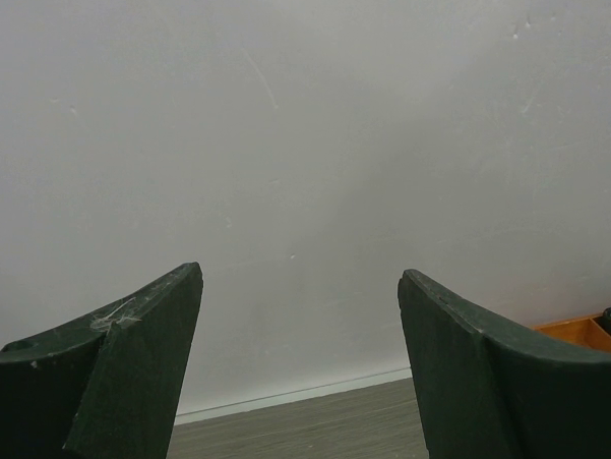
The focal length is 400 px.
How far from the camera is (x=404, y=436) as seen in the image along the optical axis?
518 millimetres

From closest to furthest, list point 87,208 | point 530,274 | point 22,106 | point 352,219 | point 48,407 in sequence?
point 48,407
point 22,106
point 87,208
point 352,219
point 530,274

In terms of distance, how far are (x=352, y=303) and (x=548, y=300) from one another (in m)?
0.314

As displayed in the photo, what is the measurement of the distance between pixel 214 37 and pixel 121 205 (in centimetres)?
19.6

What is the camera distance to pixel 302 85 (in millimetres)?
392

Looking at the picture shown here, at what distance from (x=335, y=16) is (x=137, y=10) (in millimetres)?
175

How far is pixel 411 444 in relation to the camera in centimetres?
50.8

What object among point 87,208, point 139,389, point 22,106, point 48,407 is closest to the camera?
point 48,407

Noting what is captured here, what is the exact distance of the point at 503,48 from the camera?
0.406m

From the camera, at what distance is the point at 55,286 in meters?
0.453

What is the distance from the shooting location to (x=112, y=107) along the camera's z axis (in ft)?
1.222

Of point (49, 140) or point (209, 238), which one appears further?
point (209, 238)

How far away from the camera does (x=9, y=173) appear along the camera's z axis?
15.17 inches

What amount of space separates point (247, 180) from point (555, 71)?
0.354 m

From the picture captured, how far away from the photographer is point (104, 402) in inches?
3.08

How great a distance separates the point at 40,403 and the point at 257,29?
0.367 m

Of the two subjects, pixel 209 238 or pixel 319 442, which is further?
pixel 319 442

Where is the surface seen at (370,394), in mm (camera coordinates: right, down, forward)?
(94, 239, 576)

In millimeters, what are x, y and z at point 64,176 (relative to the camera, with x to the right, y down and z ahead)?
(-242, -53, 396)

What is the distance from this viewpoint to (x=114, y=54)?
352 millimetres

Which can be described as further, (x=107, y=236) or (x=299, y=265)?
(x=299, y=265)

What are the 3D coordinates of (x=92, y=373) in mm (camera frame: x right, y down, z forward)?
(-40, 27, 74)

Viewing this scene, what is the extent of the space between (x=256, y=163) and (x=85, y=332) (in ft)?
1.152
